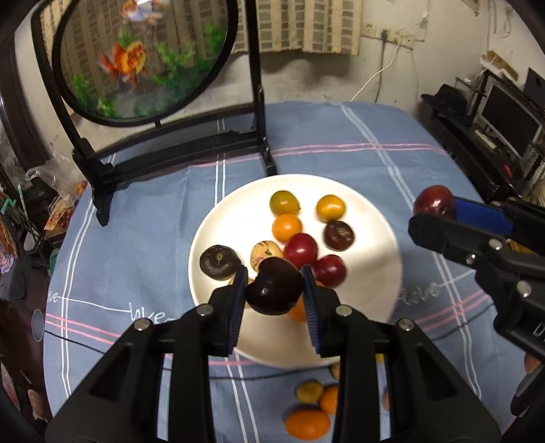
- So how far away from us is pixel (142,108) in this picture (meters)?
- I'd estimate 0.252 m.
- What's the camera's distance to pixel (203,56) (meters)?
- About 0.219 m from the camera.
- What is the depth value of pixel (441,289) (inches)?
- Close to 8.5 in.
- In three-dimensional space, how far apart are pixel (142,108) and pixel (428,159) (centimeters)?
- Straight line: 54.9 cm.
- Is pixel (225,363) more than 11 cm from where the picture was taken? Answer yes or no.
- Yes.
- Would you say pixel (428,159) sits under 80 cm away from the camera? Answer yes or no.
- Yes.
